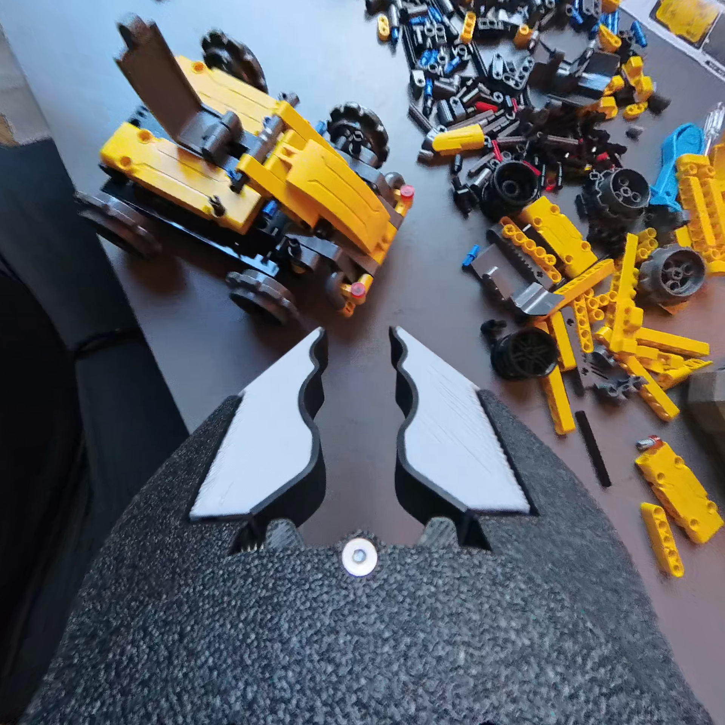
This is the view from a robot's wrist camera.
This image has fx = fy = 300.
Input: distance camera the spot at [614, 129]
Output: 23.1 centimetres.
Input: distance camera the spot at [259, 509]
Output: 6.3 centimetres.
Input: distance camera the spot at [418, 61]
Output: 21.8 centimetres.
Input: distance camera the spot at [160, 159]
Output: 14.4 centimetres.
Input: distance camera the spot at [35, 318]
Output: 24.1 centimetres.
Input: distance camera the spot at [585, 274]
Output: 20.1 centimetres.
